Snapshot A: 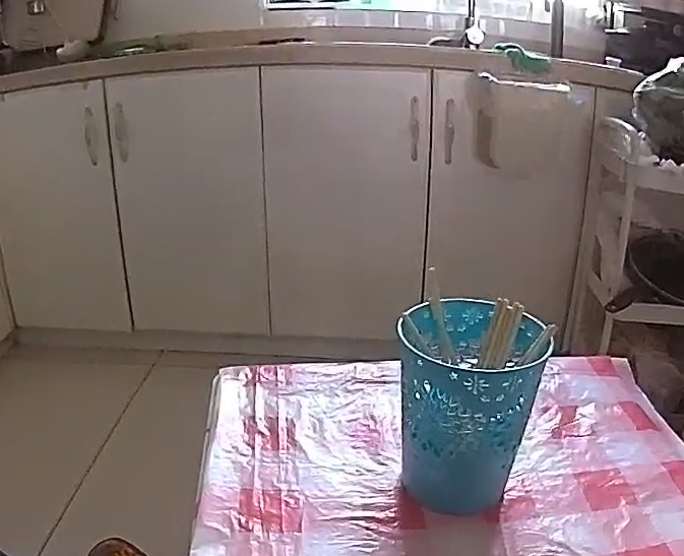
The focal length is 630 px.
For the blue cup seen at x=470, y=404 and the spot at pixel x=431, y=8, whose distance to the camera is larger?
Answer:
The spot at pixel x=431, y=8
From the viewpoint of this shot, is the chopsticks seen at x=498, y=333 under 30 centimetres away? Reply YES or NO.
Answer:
NO
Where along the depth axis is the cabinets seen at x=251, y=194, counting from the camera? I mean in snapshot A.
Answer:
Roughly 141.8 centimetres
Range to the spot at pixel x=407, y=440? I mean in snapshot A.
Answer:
Roughly 52.7 centimetres
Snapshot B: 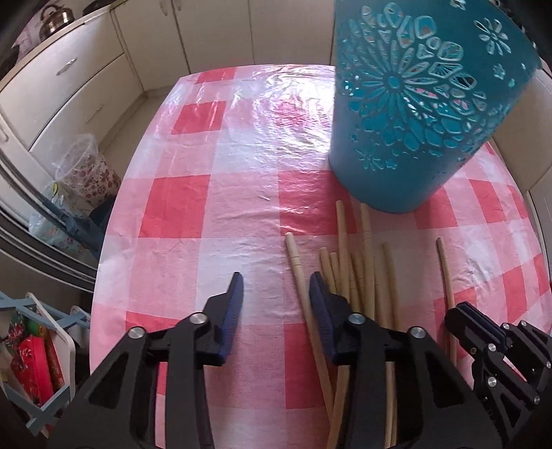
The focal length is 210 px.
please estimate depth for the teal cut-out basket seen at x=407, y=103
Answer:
Roughly 6.6 centimetres
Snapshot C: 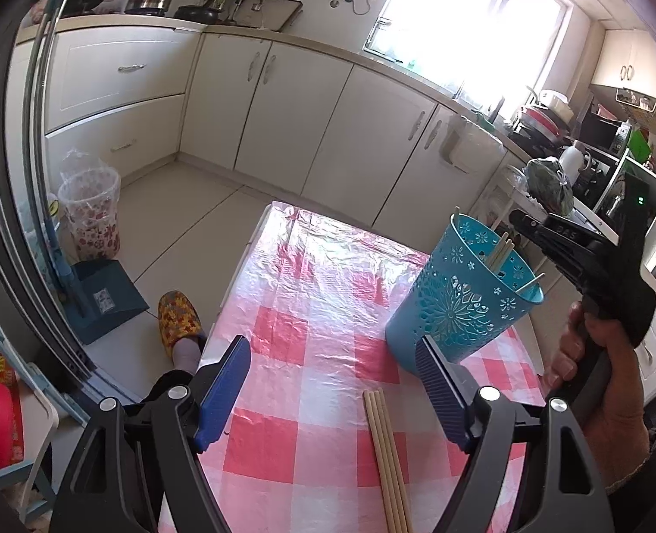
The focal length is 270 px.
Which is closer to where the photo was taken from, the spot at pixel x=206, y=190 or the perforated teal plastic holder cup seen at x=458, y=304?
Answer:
The perforated teal plastic holder cup seen at x=458, y=304
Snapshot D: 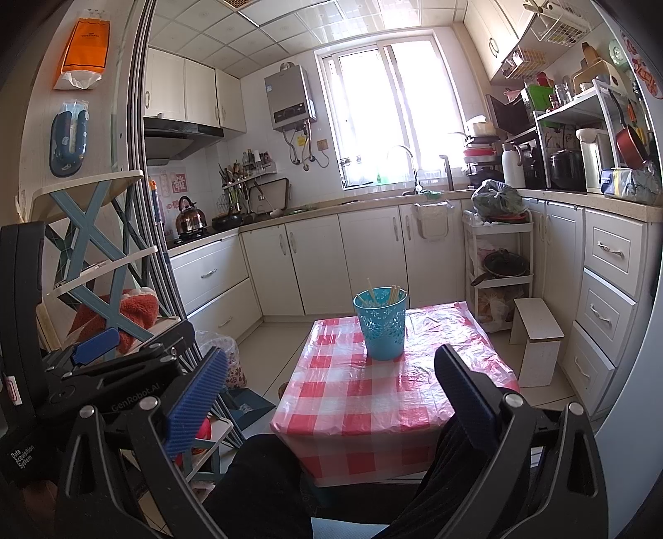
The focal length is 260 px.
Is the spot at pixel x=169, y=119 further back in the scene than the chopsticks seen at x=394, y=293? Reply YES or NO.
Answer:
YES
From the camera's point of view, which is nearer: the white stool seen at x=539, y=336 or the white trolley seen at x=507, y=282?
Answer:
The white stool
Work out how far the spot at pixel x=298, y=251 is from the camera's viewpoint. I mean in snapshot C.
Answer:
Roughly 35.4 centimetres
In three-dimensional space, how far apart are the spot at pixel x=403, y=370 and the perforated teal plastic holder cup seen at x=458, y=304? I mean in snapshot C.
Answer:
Roughly 11.2 centimetres
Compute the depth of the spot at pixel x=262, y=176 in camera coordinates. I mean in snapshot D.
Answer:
Roughly 204.1 centimetres
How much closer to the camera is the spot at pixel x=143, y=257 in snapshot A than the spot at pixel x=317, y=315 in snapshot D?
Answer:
29.7 centimetres
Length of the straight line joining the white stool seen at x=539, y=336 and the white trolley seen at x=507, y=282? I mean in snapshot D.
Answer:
Roughly 42.9 centimetres
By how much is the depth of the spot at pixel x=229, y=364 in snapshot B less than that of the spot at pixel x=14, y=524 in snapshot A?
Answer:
90.1 centimetres
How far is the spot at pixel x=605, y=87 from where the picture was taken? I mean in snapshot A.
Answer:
Roughly 126.6 centimetres
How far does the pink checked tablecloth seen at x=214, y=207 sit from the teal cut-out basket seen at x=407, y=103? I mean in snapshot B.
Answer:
Roughly 13.6 centimetres
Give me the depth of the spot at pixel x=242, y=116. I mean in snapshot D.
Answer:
Roughly 190.8 centimetres
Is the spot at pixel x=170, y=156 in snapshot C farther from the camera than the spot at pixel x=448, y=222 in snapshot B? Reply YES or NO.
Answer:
YES
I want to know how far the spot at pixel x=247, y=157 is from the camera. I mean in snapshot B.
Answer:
Roughly 17.1 centimetres
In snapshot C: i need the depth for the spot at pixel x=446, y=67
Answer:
Roughly 112.5 centimetres
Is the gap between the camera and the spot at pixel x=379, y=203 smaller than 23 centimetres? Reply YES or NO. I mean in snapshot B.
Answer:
YES
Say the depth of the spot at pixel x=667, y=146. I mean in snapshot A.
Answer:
Roughly 108.6 centimetres
